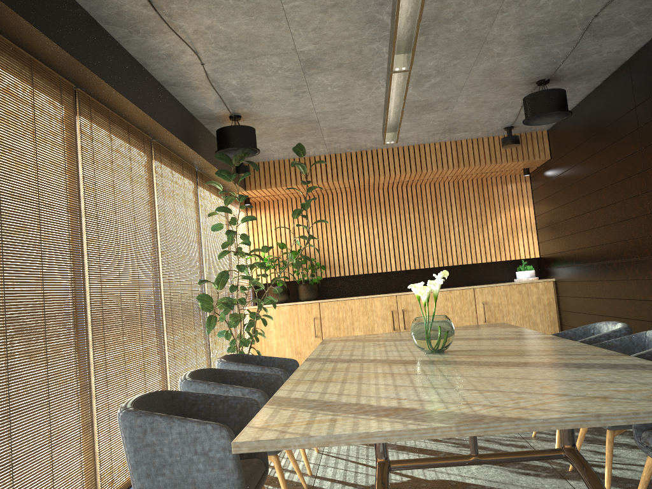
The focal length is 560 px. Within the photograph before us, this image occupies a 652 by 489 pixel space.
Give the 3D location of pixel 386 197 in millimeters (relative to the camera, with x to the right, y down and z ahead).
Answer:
(1046, -805, 9716)

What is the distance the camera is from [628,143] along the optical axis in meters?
5.99

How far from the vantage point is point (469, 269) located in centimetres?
971

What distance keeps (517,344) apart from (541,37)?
2.93 meters

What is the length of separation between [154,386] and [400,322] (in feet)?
15.5

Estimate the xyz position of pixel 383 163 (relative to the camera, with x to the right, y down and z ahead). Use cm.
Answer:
(90, -127, 883)

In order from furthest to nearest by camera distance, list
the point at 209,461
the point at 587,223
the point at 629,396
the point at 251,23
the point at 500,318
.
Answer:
the point at 500,318 → the point at 587,223 → the point at 251,23 → the point at 209,461 → the point at 629,396

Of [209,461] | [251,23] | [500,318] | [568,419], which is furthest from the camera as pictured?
[500,318]

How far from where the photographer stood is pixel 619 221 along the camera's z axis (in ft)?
20.9

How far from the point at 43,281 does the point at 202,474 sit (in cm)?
171

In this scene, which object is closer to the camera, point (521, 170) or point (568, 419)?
point (568, 419)

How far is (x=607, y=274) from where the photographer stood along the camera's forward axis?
6.84 metres

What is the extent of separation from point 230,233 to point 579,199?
4.60 meters

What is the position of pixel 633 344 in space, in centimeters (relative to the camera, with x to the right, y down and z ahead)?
(214, 69, 394)

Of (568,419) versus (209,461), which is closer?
(568,419)

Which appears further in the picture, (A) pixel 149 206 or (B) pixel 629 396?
(A) pixel 149 206

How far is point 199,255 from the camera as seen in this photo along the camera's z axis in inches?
270

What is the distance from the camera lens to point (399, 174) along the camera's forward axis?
28.2 feet

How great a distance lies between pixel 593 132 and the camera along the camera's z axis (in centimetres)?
684

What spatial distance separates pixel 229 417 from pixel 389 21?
10.4ft

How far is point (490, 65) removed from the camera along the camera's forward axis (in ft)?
18.6

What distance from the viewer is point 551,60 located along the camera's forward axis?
5677 millimetres

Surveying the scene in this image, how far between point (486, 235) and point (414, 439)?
8.09m
